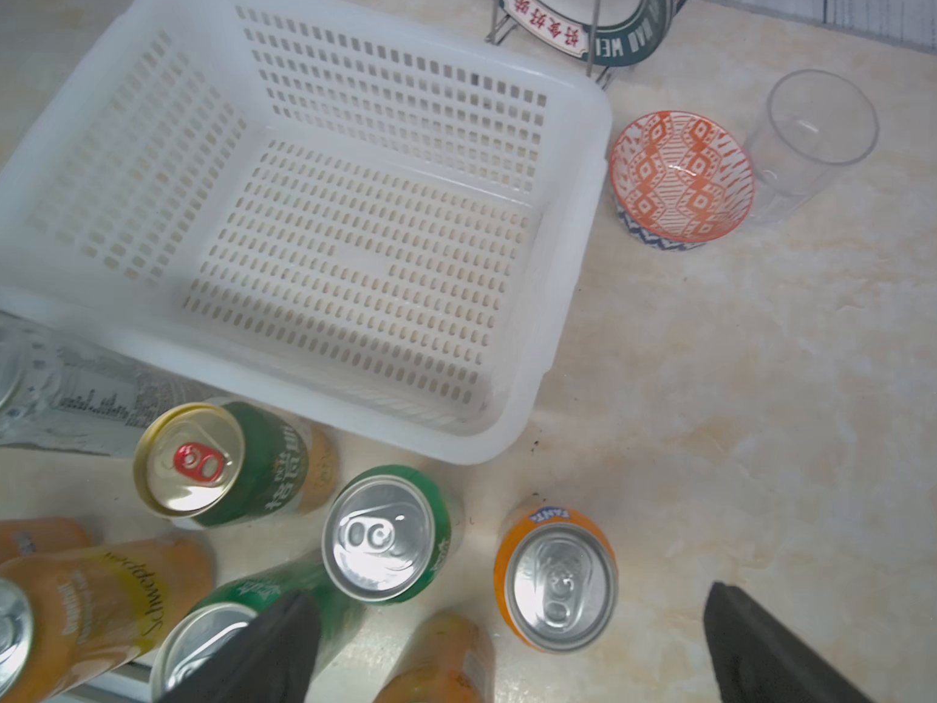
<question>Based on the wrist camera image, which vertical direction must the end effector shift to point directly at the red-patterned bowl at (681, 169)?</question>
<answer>up</answer>
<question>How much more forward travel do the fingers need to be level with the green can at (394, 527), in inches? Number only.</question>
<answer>3.2</answer>
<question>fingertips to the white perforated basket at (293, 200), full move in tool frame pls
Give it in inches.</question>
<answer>8.0 to the left; 1.6 up; 12.7 forward</answer>
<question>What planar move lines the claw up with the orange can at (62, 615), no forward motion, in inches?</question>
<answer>8.5 to the left; 3.9 down</answer>
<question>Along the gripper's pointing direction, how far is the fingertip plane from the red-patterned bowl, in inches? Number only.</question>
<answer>13.4</answer>
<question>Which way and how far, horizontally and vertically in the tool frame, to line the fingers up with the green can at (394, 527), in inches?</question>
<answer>2.3 to the left; 2.8 down</answer>
